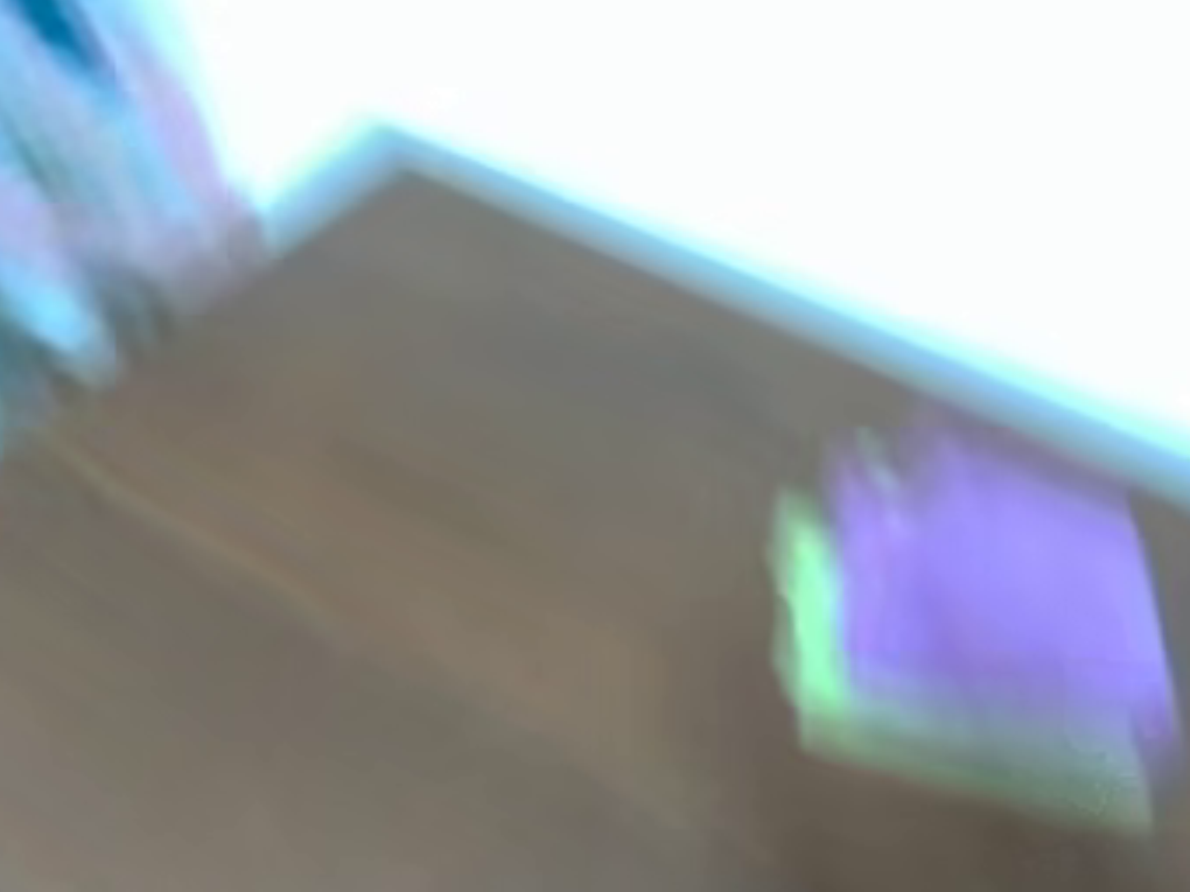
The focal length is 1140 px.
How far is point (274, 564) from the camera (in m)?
0.565
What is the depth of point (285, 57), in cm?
83.9
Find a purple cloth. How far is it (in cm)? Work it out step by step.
Position in the image: (1002, 624)
Opposite edges: (838, 547), (1156, 616)
Apparent size = sqrt((1156 - 838)**2 + (616 - 547)**2) = 325 px
True size ~ 13.7 cm
Distance = focal length * true size / apparent size = 1140 * 13.7 / 325 = 48.1 cm
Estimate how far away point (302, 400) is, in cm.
62.9
